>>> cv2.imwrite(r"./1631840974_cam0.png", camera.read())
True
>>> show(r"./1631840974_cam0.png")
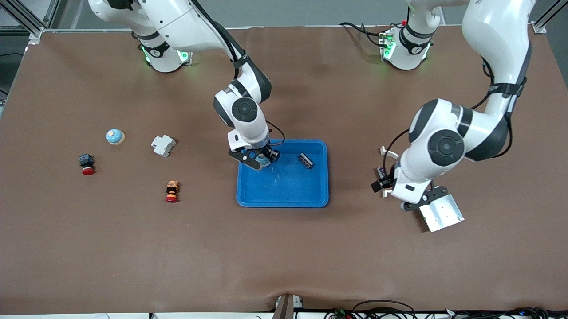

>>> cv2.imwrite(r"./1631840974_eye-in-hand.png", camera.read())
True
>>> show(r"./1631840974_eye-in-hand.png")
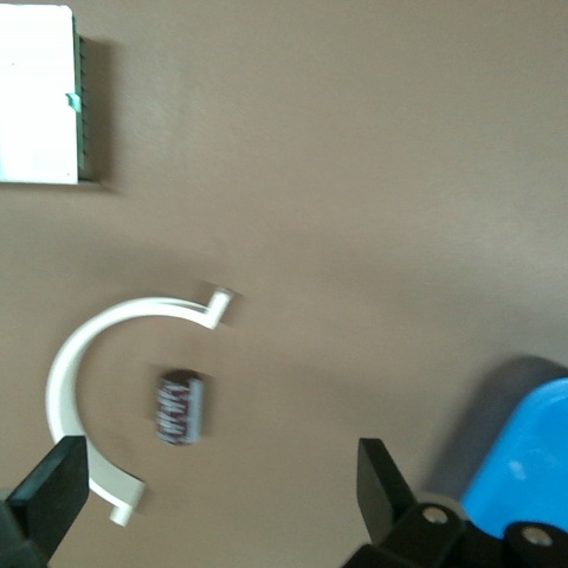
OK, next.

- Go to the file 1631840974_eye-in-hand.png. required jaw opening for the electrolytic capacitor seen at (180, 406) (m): 0.031
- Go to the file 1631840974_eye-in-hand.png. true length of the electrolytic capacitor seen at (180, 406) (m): 0.052
